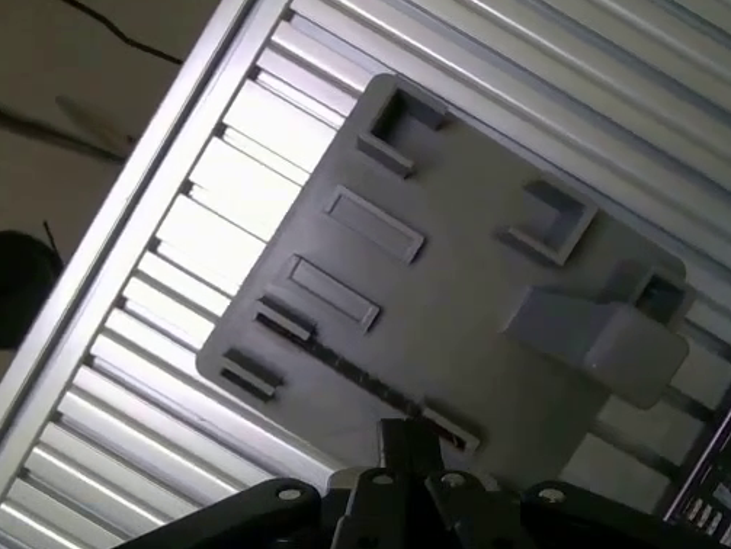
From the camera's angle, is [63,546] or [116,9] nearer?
[63,546]

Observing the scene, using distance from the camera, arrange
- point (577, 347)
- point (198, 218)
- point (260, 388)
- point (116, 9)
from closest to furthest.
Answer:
1. point (577, 347)
2. point (260, 388)
3. point (198, 218)
4. point (116, 9)

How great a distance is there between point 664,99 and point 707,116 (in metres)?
0.027

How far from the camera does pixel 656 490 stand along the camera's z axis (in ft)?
1.137

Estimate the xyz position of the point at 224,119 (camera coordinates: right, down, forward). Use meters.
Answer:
(-0.083, -0.091, 0.336)

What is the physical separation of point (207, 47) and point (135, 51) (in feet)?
3.063

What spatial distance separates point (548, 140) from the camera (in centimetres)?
33.8

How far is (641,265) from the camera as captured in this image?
12.11 inches

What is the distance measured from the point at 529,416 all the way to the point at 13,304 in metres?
1.110

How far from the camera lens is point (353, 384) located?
0.332 meters

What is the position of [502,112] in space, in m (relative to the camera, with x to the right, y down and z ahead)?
(0.080, -0.095, 0.337)

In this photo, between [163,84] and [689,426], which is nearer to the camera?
[689,426]

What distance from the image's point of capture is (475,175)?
0.331 meters

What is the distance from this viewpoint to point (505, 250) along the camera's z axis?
333 mm

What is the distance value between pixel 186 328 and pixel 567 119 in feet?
0.843

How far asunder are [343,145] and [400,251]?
2.73 inches

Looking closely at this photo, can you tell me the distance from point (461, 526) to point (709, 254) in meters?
0.312

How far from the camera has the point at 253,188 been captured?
33.8 cm

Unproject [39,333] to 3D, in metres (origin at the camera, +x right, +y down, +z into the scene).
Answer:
(-0.194, 0.035, 0.337)

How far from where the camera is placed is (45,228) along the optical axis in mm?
1136

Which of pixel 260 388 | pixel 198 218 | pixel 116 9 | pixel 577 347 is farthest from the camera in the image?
pixel 116 9

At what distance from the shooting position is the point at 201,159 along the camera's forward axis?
1.104ft

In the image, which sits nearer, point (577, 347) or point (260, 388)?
point (577, 347)
